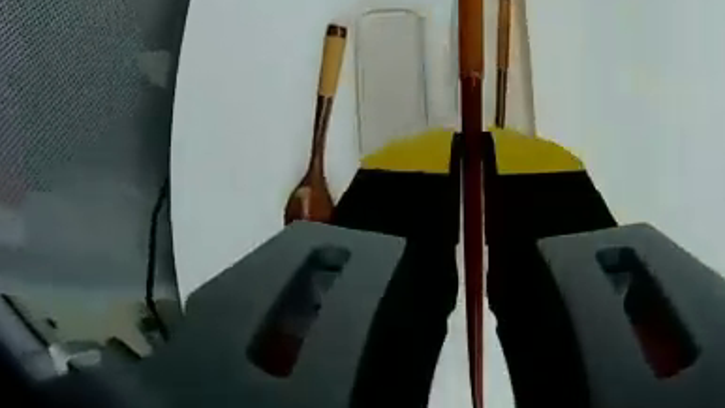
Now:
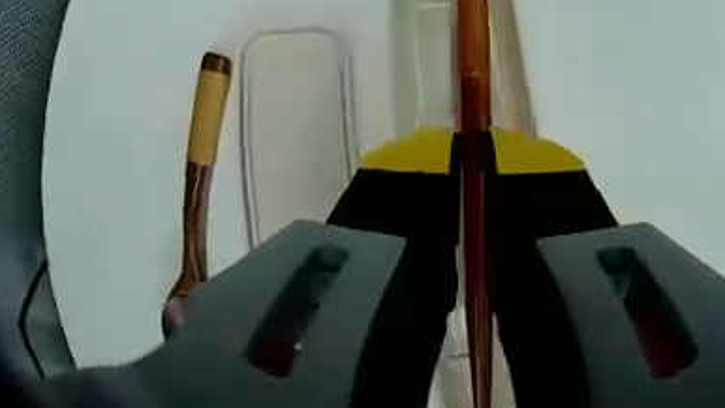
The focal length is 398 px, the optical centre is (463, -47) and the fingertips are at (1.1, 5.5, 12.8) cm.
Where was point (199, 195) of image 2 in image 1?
[325, 120]
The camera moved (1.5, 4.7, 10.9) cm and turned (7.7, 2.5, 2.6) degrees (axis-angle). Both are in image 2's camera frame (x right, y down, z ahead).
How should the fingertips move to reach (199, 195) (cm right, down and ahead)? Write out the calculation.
Same point in image 1: (325, 120)
Lens distortion: too large to triangulate
Depth ≈ 12.3 cm
Right of the camera ≈ -11.8 cm
Down from the camera ≈ 10.8 cm
Offset = (right, down, depth) − fingertips = (-11.8, 10.8, 12.3) − (1.1, 5.5, 12.8) = (-12.9, 5.3, -0.5) cm
Between the fingers? no
